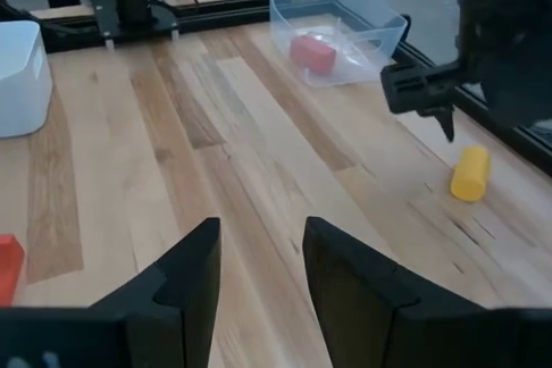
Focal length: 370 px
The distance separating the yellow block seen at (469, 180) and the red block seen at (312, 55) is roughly 24.6 cm.
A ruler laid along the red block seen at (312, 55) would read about 6.9 cm.
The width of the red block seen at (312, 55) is 4.0 cm.
